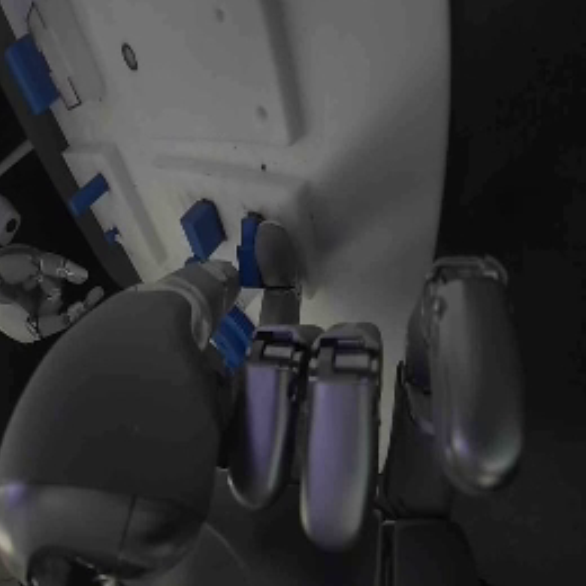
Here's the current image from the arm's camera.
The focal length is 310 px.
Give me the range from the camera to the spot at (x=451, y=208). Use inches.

3.9 inches.

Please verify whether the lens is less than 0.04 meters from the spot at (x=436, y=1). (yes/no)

No.

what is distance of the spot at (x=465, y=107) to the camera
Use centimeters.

7.7 centimeters.

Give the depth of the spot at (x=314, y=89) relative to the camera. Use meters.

0.095 meters.

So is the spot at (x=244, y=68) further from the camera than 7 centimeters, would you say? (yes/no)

Yes.

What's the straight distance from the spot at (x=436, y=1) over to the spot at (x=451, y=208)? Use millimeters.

54 millimeters.

